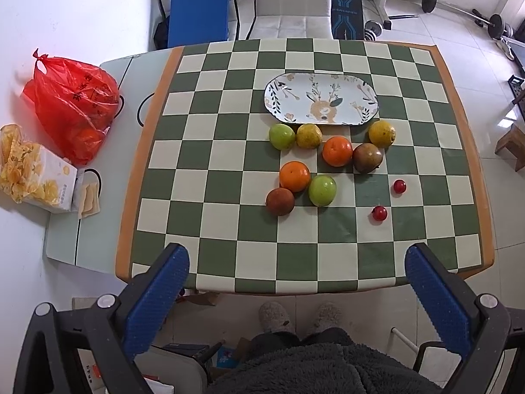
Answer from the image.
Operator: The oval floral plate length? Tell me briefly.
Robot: Somewhere around 0.274 m.
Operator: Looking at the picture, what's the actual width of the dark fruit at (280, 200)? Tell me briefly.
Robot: I'd say 0.053 m.
